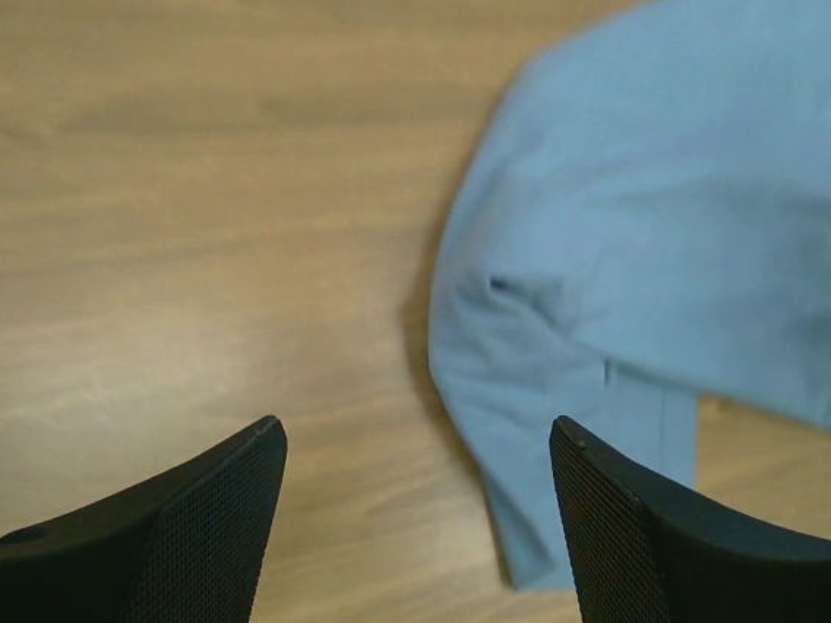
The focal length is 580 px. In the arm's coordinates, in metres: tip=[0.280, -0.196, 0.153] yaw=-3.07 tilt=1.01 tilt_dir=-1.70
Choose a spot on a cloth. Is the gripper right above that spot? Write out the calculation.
Cloth: at (676, 220)
Going straight down, the gripper lands at: (341, 424)
Gap right in the image ≈ 0.202 m
Gap up in the image ≈ 0.123 m
Image right, in the arm's axes = (cos(yaw), sin(yaw)) = (cos(-3.07), sin(-3.07)) = (-0.997, -0.072)
Image up, in the arm's axes = (-sin(yaw), cos(yaw)) = (0.072, -0.997)
Move = gap right · image right + gap up · image up = 0.202 · (-0.997, -0.072) + 0.123 · (0.072, -0.997) = (-0.193, -0.137) m
New position = tip + move = (0.280, -0.196) + (-0.193, -0.137) = (0.087, -0.333) m
Length of the move = √((-0.193)² + (-0.137)²) = 0.237 m
Lined up (within 0.02 m)? 0.237 ≥ 0.02, so no
